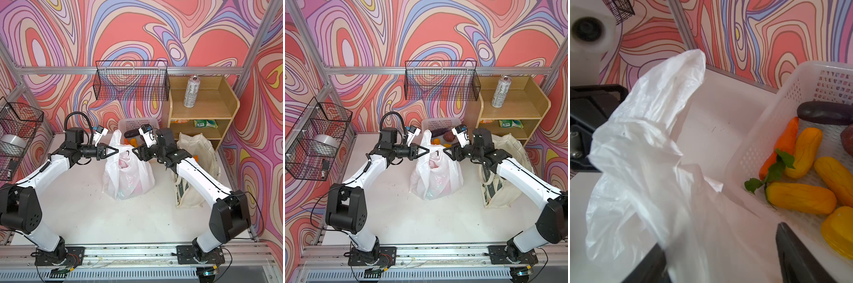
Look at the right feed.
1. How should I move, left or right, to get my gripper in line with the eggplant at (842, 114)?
right
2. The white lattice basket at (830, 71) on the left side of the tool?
no
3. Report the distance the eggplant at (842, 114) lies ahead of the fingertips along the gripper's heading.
0.276 m
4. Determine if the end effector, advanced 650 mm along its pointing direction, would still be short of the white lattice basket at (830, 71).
no
